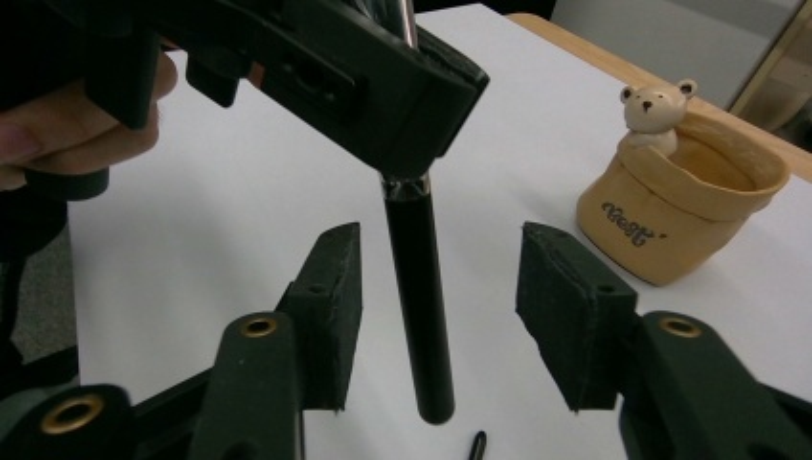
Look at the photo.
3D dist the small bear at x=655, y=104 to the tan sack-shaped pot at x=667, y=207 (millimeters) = 54
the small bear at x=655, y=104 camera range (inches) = 8
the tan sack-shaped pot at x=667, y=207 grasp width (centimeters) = 10
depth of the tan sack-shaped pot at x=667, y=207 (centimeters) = 22
